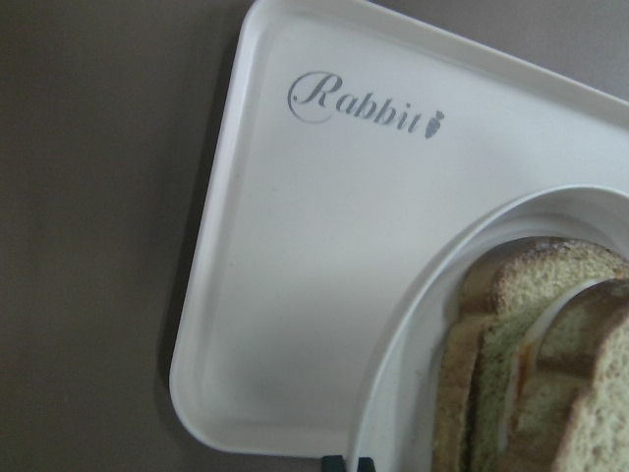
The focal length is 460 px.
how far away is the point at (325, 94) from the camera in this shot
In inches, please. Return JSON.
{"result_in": 9}
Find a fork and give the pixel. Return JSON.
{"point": null}
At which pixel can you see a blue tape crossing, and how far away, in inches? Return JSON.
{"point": null, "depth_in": null}
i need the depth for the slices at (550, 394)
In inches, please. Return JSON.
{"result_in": 5}
